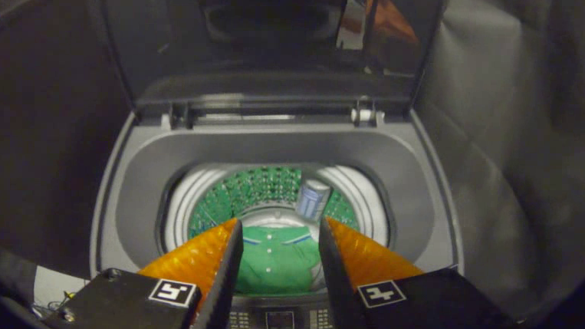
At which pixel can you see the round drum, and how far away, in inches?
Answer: (x=248, y=191), 14.1 inches
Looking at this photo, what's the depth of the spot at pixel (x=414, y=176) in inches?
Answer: 10.9
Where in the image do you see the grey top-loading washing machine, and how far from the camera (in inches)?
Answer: (x=135, y=206), 10.0 inches
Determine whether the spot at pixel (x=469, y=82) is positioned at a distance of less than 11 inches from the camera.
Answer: No.
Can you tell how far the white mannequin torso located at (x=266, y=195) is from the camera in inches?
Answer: No white mannequin torso in this image.
